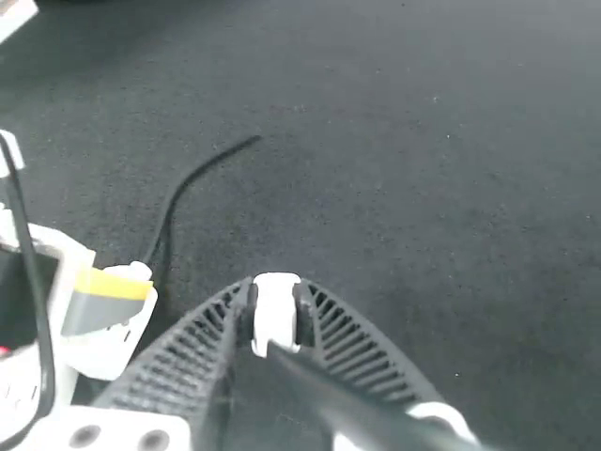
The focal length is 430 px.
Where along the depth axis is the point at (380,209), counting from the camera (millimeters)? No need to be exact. About 242 mm from the camera.
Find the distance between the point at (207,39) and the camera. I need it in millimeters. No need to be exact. That's 320 mm.
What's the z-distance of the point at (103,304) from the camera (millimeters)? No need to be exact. I'd say 163 mm.
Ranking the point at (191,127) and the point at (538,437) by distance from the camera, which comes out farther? The point at (191,127) sits farther back.
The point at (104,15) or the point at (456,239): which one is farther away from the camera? That would be the point at (104,15).
